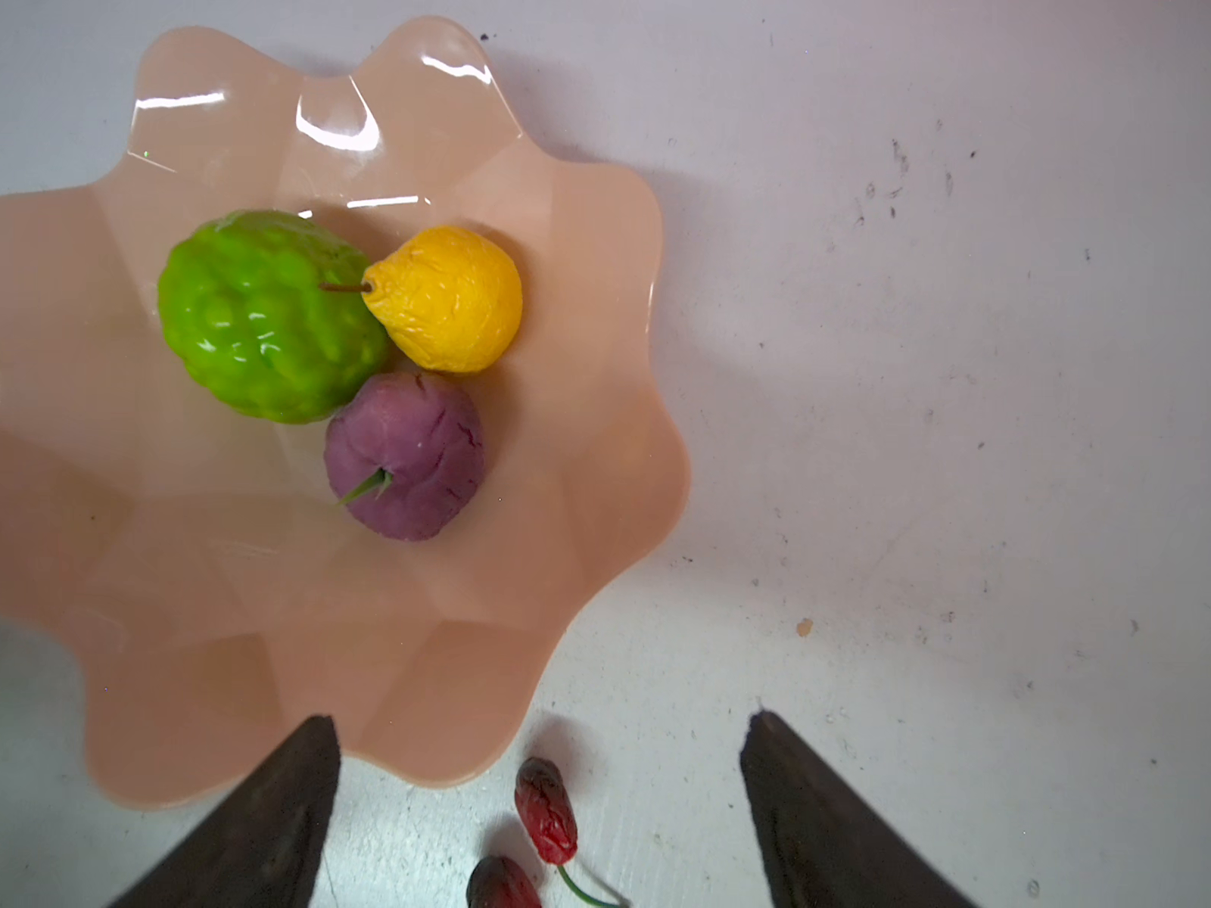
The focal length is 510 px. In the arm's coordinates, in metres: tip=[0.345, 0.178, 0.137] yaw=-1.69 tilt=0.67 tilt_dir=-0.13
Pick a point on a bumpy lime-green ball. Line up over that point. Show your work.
Bumpy lime-green ball: at (280, 345)
Spot straight below the gripper: (538, 668)
Offset right in the picture ≈ -0.084 m
Offset up in the picture ≈ 0.097 m
Picture right, in the arm's axes = (cos(yaw), sin(yaw)) = (cos(-1.69), sin(-1.69)) = (-0.119, -0.993)
Picture up, in the arm's axes = (-sin(yaw), cos(yaw)) = (0.993, -0.119)
Move = offset right × picture right + offset up × picture up = -0.084 × (-0.119, -0.993) + 0.097 × (0.993, -0.119) = (0.106, 0.072) m
Goal = tip + move = (0.345, 0.178) + (0.106, 0.072) = (0.451, 0.250) m
Length of the move = √(0.106² + 0.072²) = 0.128 m
Already lined up (within 0.02 m)? 0.128 ≥ 0.02, so no
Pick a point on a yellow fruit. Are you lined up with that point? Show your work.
Yellow fruit: at (442, 294)
Spot straight below the gripper: (538, 668)
Offset right in the picture ≈ -0.032 m
Offset up in the picture ≈ 0.115 m
Picture right, in the arm's axes = (cos(yaw), sin(yaw)) = (cos(-1.69), sin(-1.69)) = (-0.119, -0.993)
Picture up, in the arm's axes = (-sin(yaw), cos(yaw)) = (0.993, -0.119)
Move = offset right × picture right + offset up × picture up = -0.032 × (-0.119, -0.993) + 0.115 × (0.993, -0.119) = (0.118, 0.018) m
Goal = tip + move = (0.345, 0.178) + (0.118, 0.018) = (0.463, 0.196) m
Length of the move = √(0.118² + 0.018²) = 0.119 m
Lined up (within 0.02 m)? 0.119 ≥ 0.02, so no
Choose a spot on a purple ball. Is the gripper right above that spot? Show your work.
Purple ball: at (406, 430)
Spot straight below the gripper: (538, 668)
Offset right in the picture ≈ -0.043 m
Offset up in the picture ≈ 0.071 m
Picture right, in the arm's axes = (cos(yaw), sin(yaw)) = (cos(-1.69), sin(-1.69)) = (-0.119, -0.993)
Picture up, in the arm's axes = (-sin(yaw), cos(yaw)) = (0.993, -0.119)
Move = offset right × picture right + offset up × picture up = -0.043 × (-0.119, -0.993) + 0.071 × (0.993, -0.119) = (0.076, 0.034) m
Goal = tip + move = (0.345, 0.178) + (0.076, 0.034) = (0.421, 0.212) m
Length of the move = √(0.076² + 0.034²) = 0.083 m
Lined up (within 0.02 m)? 0.083 ≥ 0.02, so no
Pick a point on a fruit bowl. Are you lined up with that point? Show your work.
Fruit bowl: at (134, 518)
Spot straight below the gripper: (538, 668)
Offset right in the picture ≈ -0.153 m
Offset up in the picture ≈ 0.047 m
Picture right, in the arm's axes = (cos(yaw), sin(yaw)) = (cos(-1.69), sin(-1.69)) = (-0.119, -0.993)
Picture up, in the arm's axes = (-sin(yaw), cos(yaw)) = (0.993, -0.119)
Move = offset right × picture right + offset up × picture up = -0.153 × (-0.119, -0.993) + 0.047 × (0.993, -0.119) = (0.065, 0.146) m
Goal = tip + move = (0.345, 0.178) + (0.065, 0.146) = (0.410, 0.324) m
Length of the move = √(0.065² + 0.146²) = 0.160 m
Lined up (within 0.02 m)? 0.160 ≥ 0.02, so no
